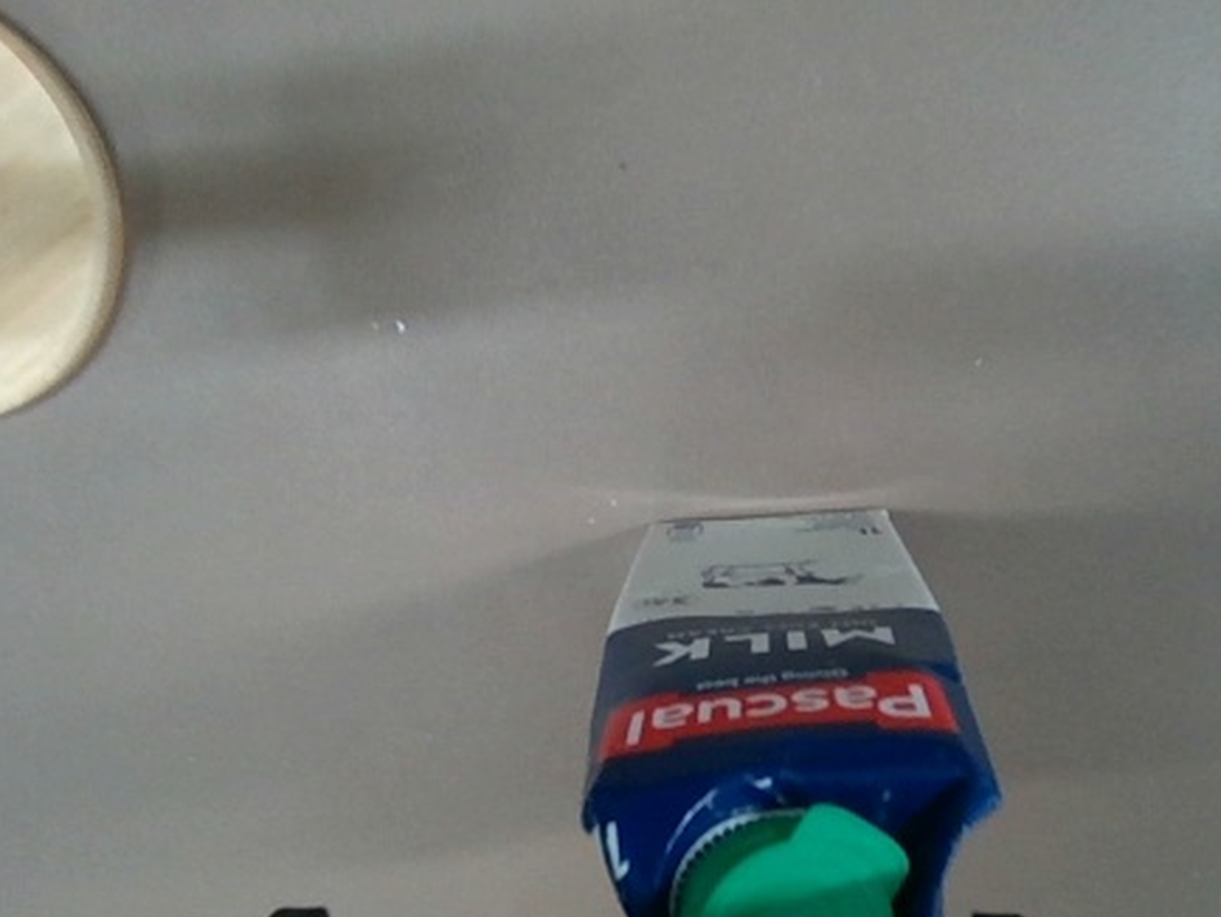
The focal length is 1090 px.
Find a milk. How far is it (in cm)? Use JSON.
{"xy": [780, 881], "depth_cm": 15.3}
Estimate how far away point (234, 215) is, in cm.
31.8
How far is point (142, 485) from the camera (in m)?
0.340
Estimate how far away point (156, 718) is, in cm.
36.0
